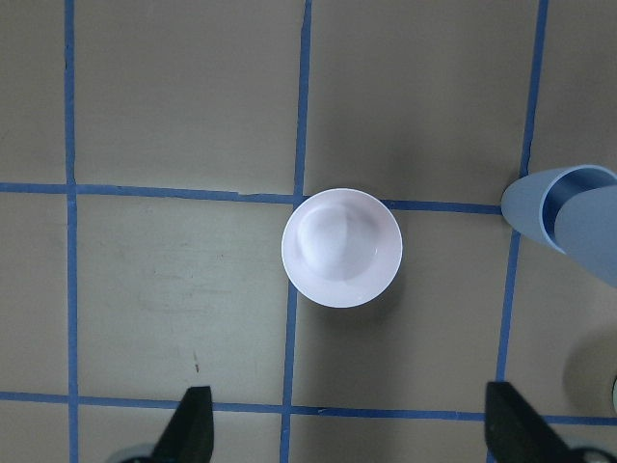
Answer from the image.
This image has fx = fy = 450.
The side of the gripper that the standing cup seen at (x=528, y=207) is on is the right.
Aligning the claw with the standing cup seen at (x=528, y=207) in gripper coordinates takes 18.6 centimeters right and 5.4 centimeters up.
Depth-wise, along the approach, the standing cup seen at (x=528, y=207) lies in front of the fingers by 25.3 centimeters.
